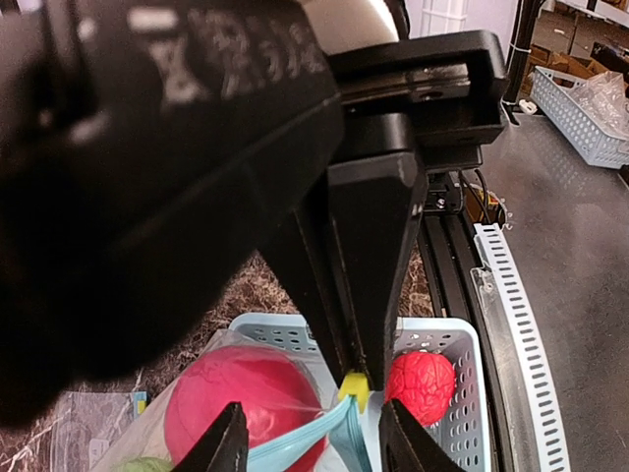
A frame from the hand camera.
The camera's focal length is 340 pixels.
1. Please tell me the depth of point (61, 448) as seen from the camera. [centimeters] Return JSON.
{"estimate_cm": 26}
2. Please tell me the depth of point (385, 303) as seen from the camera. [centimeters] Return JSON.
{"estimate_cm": 9}
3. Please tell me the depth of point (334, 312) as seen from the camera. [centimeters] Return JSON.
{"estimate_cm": 10}
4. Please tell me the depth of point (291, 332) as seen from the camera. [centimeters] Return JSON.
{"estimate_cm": 28}
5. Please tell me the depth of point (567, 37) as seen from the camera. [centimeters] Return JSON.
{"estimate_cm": 248}
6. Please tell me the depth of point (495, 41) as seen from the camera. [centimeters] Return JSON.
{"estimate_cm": 6}
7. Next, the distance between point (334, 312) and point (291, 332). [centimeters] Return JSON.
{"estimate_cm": 19}
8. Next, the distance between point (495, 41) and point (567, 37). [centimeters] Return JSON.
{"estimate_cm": 432}
